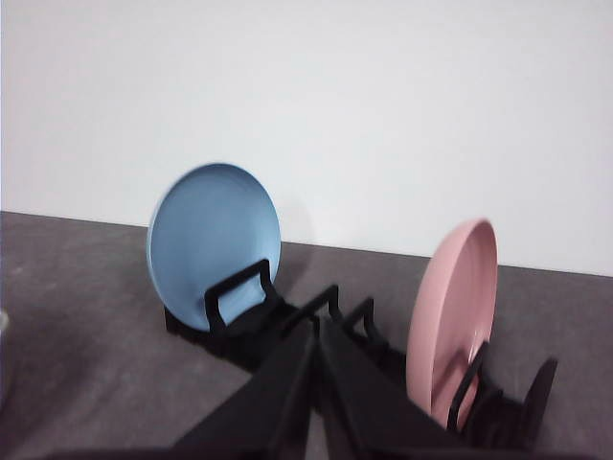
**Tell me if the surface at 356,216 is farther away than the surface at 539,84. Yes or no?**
Yes.

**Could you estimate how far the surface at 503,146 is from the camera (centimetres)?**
67.0

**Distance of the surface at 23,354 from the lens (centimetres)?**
48.4

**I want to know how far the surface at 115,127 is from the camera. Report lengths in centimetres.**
76.9

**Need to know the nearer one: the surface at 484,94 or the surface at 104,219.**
surface at 484,94

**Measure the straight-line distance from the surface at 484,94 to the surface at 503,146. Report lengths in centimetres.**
8.5

